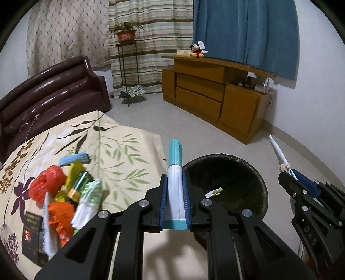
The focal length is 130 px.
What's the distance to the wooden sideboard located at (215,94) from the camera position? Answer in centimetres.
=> The depth is 116 centimetres.
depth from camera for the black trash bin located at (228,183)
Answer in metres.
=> That's 0.40 metres.
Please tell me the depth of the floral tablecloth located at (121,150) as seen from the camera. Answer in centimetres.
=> It's roughly 23 centimetres from the lens.
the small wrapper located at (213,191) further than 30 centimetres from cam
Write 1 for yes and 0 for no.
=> 1
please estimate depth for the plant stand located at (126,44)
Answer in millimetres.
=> I'd say 1360 millimetres.
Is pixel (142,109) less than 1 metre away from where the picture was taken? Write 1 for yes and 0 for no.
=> 0
